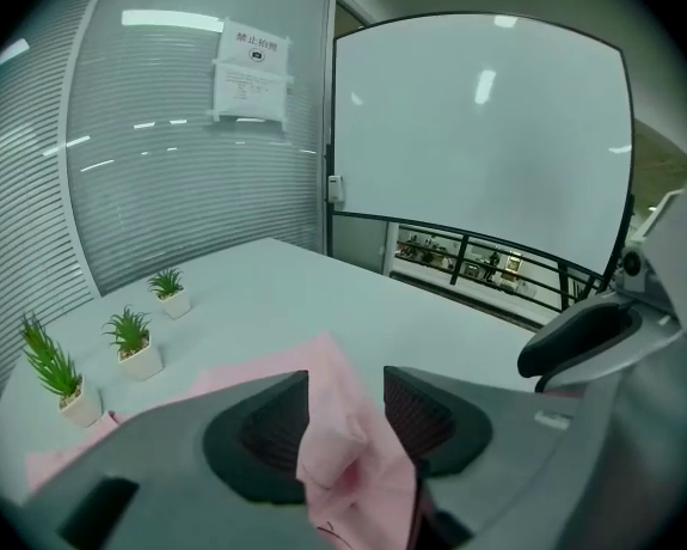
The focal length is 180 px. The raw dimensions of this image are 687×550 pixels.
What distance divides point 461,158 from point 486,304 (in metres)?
1.59

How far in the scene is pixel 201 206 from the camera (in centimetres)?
54.4

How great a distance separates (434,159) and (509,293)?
1920mm

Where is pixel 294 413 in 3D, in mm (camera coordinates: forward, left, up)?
(73, 24, -68)

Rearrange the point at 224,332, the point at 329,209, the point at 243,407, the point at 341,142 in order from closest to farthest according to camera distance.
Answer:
the point at 243,407 < the point at 224,332 < the point at 341,142 < the point at 329,209

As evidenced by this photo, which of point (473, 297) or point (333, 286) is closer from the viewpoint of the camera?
point (333, 286)

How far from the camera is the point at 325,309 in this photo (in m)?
0.30

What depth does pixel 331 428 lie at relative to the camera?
13.0 centimetres

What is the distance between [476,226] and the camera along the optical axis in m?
0.55

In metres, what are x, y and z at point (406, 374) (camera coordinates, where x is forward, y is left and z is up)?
(0.078, -0.031, -0.049)

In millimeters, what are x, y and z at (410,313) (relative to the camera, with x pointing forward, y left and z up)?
(295, -115, -66)

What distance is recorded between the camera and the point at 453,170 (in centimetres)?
52.6

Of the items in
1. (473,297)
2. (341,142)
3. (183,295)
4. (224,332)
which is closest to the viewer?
(224,332)

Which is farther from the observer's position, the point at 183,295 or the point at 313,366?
the point at 183,295

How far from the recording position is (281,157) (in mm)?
730

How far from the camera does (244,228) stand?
27.96 inches

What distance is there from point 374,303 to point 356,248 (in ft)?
4.28

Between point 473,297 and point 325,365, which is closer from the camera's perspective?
point 325,365

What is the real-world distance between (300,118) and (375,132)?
0.40m

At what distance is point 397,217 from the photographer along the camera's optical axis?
2.303ft

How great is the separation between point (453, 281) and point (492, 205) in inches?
57.88

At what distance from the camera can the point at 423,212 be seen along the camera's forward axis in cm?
63.9

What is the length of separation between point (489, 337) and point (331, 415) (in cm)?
26.6
